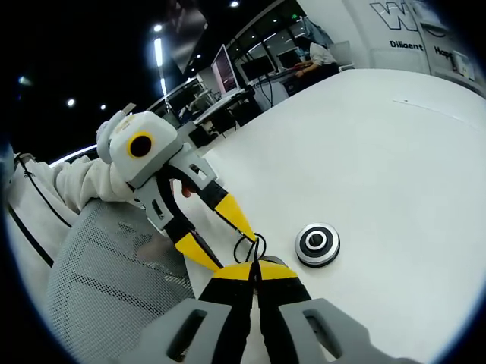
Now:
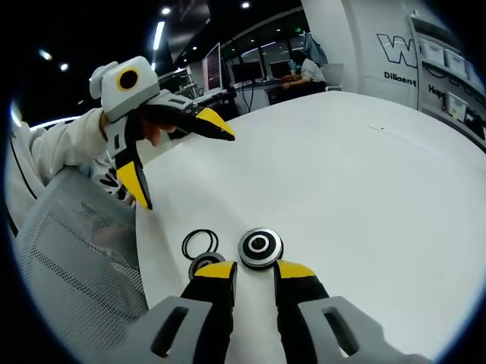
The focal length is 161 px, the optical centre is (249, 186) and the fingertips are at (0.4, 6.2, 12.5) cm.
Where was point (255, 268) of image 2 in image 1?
[314, 265]
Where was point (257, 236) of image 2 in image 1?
[314, 233]
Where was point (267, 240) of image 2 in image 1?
[324, 235]
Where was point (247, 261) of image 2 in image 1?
[306, 259]
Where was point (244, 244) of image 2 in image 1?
[301, 243]
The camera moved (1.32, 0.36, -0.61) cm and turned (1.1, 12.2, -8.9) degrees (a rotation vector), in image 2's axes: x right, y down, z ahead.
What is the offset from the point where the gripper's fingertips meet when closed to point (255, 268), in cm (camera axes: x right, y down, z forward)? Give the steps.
In image 1: (314, 265)
Lens distortion: too large to triangulate
Estimated depth ≈ 13.3 cm
Right of the camera ≈ 0.6 cm
Down from the camera ≈ 7.4 cm
From the fingertips = (right, down, depth) - fingertips = (0.6, 7.4, 13.3) - (0.4, 6.2, 12.5) = (0.2, 1.2, 0.8) cm
Would the fingertips close on that exact spot? maybe
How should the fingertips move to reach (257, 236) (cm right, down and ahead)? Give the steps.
In image 1: (314, 233)
Lens distortion: too large to triangulate
Estimated depth ≈ 14.7 cm
Right of the camera ≈ 0.8 cm
Down from the camera ≈ 4.7 cm
From the fingertips = (right, down, depth) - fingertips = (0.8, 4.7, 14.7) - (0.4, 6.2, 12.5) = (0.4, -1.5, 2.2) cm
Would the fingertips close on that exact spot? no
